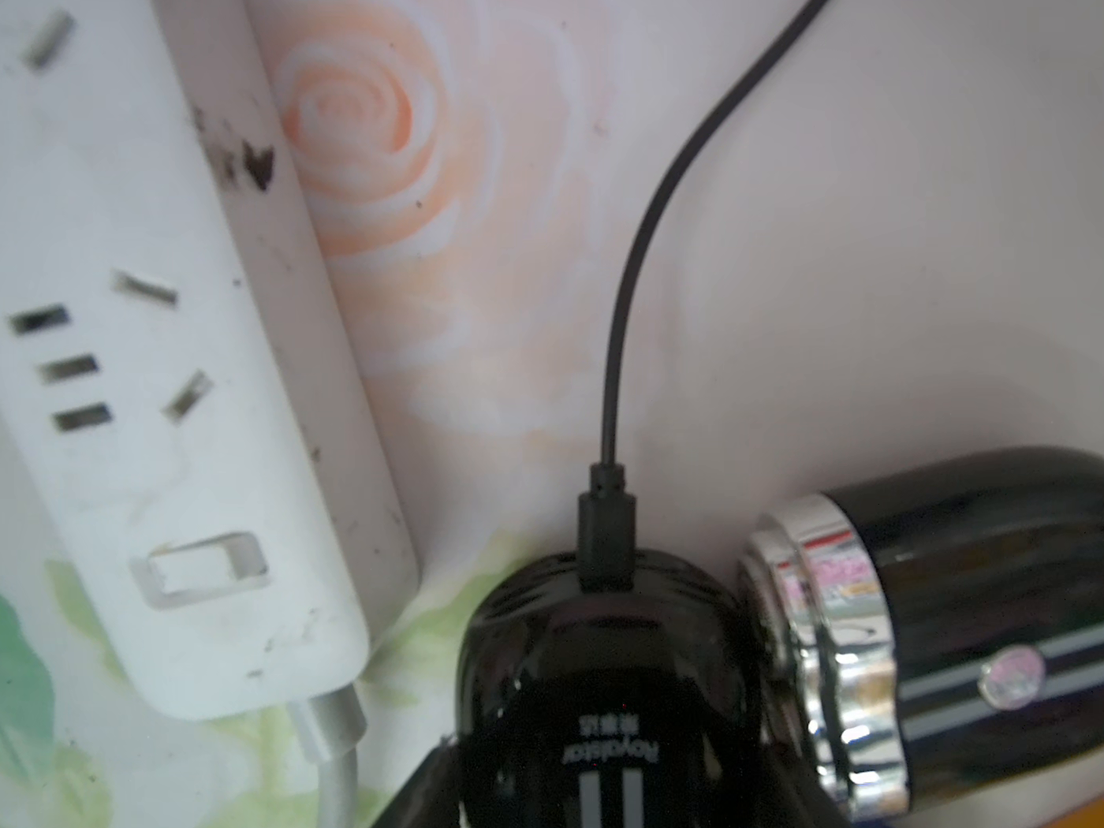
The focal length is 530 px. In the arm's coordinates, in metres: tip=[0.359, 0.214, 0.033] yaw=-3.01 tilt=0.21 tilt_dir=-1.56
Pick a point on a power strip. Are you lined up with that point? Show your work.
Power strip: pixel (73, 124)
Where the gripper would land: (612, 766)
Offset right in the image ≈ -0.070 m
Offset up in the image ≈ 0.095 m
Image right, in the arm's axes = (cos(yaw), sin(yaw)) = (cos(-3.01), sin(-3.01)) = (-0.991, -0.131)
Image up, in the arm's axes = (-sin(yaw), cos(yaw)) = (0.131, -0.991)
Move = offset right × image right + offset up × image up = -0.070 × (-0.991, -0.131) + 0.095 × (0.131, -0.991) = (0.082, -0.085) m
New position = tip + move = (0.359, 0.214) + (0.082, -0.085) = (0.441, 0.129) m
Length of the move = √(0.082² + (-0.085)²) = 0.118 m
Lined up (within 0.02 m)? 0.118 ≥ 0.02, so no
